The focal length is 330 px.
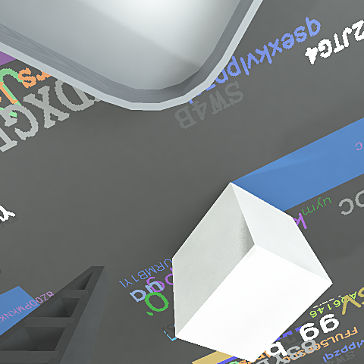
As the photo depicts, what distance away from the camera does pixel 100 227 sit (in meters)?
0.199

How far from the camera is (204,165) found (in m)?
0.183

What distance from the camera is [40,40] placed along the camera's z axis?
14.8cm

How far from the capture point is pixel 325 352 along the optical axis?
270mm

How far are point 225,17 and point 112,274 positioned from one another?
160 mm

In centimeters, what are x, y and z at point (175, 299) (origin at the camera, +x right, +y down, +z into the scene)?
(-0.3, 6.3, 17.9)

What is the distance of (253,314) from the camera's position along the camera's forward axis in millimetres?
155

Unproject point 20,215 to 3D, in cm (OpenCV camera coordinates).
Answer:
(-8.6, 1.8, 19.2)

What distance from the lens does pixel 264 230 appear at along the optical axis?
0.156m

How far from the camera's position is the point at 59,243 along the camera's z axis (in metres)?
0.202

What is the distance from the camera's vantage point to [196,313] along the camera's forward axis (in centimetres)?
15.4

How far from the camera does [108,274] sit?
0.215 m

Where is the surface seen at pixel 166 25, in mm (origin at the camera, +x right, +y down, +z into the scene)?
(-6, -68, 146)
